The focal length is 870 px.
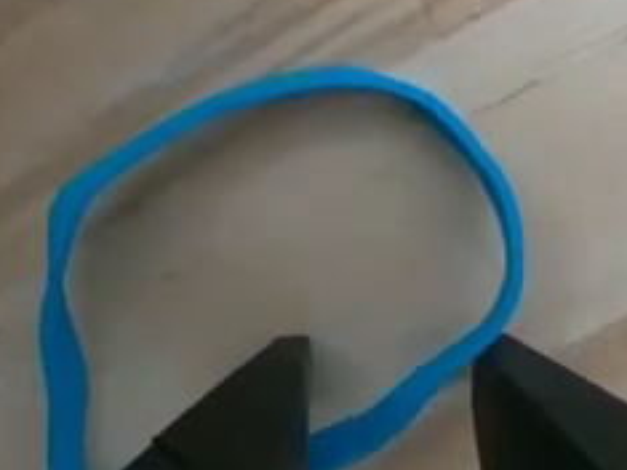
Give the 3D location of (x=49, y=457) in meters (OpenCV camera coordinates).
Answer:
(-0.033, 0.028, 0.110)

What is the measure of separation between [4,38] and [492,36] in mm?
52

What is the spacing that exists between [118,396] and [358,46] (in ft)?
0.172

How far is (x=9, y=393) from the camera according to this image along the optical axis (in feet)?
0.355

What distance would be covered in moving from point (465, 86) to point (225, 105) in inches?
1.05

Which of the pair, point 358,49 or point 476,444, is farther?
point 476,444

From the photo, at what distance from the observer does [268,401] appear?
84 mm

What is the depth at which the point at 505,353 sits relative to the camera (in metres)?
0.099

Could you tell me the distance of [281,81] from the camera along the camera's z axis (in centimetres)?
9.2

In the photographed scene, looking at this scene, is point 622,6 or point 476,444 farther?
point 476,444

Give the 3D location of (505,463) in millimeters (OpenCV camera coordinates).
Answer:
(21, 25, 93)

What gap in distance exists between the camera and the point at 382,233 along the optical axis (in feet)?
0.336

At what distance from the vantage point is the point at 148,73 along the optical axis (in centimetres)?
9.2

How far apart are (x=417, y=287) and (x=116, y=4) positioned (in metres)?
0.048

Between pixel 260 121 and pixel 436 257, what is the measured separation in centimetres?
2.7

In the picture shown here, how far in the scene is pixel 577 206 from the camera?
0.336ft

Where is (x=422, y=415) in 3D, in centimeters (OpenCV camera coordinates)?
(1.4, 2.3, 11.3)

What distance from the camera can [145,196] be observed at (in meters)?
0.098

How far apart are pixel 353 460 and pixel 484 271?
0.029 meters

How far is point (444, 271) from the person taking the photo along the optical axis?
10.5 cm
